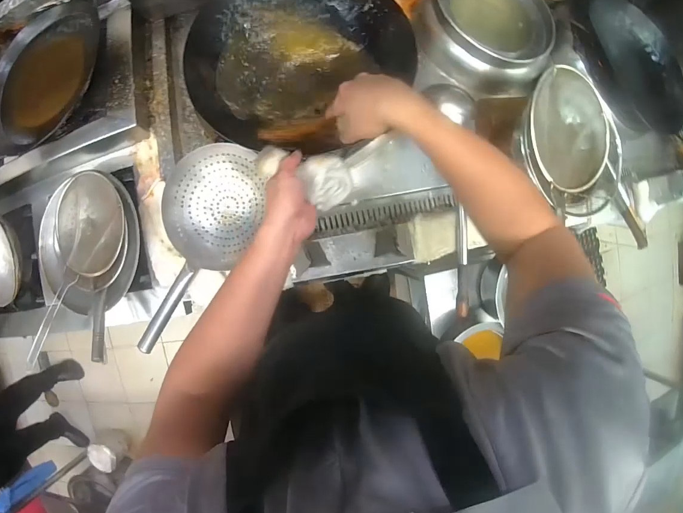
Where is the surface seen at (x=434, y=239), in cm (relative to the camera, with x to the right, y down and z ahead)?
(19.2, -3.3, 74.2)

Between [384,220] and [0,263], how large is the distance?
102.7 cm

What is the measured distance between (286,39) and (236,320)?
58.3cm

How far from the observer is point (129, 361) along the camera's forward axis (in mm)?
1405

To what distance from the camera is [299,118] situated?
63.4cm

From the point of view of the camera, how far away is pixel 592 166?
61.4cm

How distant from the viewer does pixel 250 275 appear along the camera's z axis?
1.430 feet

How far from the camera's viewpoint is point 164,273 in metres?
0.726

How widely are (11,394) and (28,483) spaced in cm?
67.5

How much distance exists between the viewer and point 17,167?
655 millimetres

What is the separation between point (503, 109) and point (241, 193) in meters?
0.648

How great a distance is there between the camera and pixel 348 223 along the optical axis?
2.662ft

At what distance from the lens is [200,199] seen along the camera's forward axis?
2.396 feet

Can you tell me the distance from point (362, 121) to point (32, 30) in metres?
0.867

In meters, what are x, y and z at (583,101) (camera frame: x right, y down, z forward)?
(0.500, -0.300, 0.578)

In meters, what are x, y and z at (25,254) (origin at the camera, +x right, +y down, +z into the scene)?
(-0.866, 0.005, 0.743)

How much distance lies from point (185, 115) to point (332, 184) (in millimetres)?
478

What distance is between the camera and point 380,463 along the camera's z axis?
0.211 meters
